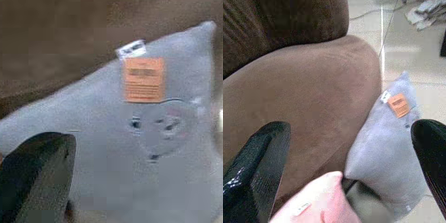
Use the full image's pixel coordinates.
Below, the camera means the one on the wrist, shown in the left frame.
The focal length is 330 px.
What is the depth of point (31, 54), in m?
0.395
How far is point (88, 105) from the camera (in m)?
0.358
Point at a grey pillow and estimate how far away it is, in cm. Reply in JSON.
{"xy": [143, 159], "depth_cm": 39.0}
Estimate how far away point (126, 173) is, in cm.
39.5
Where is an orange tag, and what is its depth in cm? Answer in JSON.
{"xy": [143, 79], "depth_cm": 35.7}
